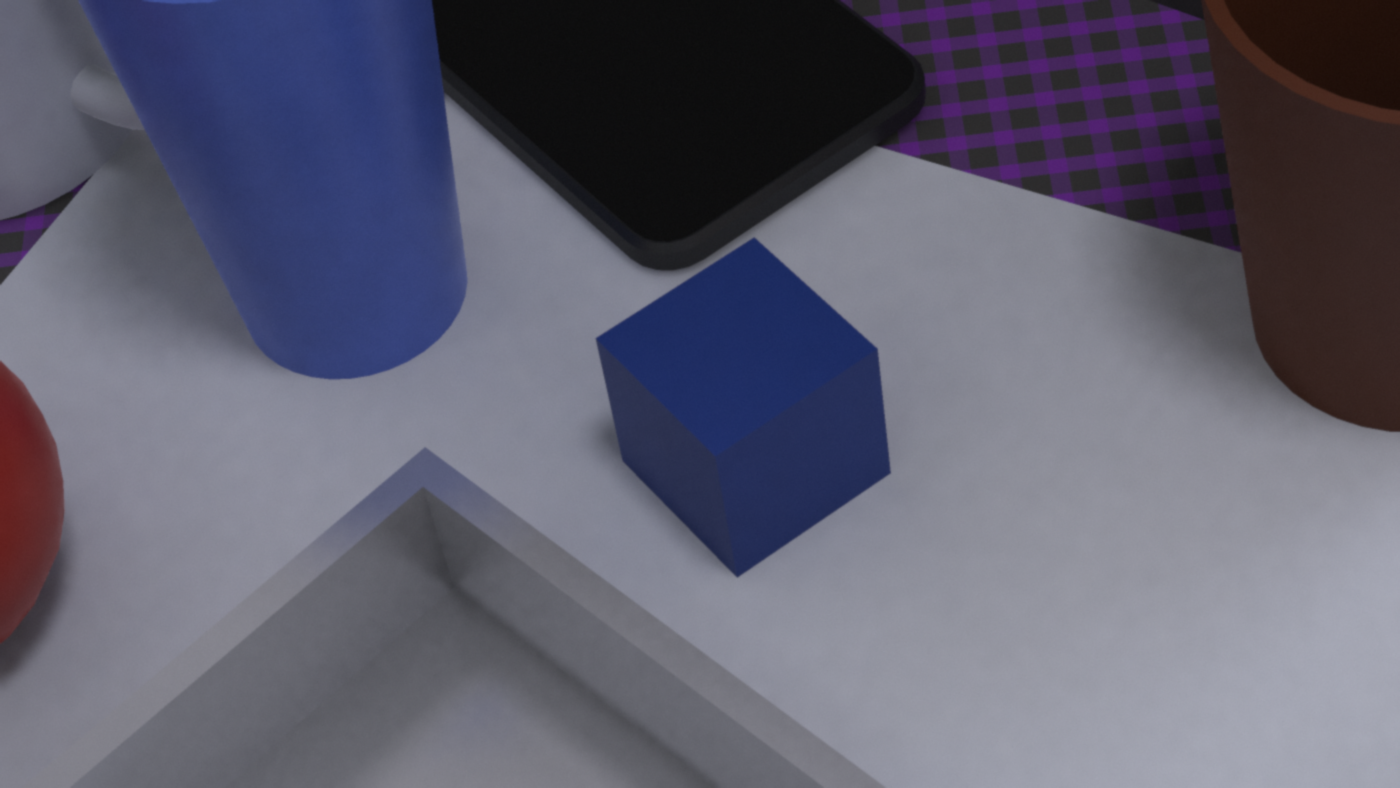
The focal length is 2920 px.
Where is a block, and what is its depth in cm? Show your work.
Position in the image: (746, 405)
Edge pixels: (672, 290), (826, 516)
Apparent size = √((826 − 672)² + (516 − 290)²) = 273 px
True size ≈ 5.1 cm
Distance = focal length × true size / apparent size = 2920 × 5.1 / 273 = 54.5 cm
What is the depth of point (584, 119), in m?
0.60
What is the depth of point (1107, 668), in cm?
51.5
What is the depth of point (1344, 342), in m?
0.52
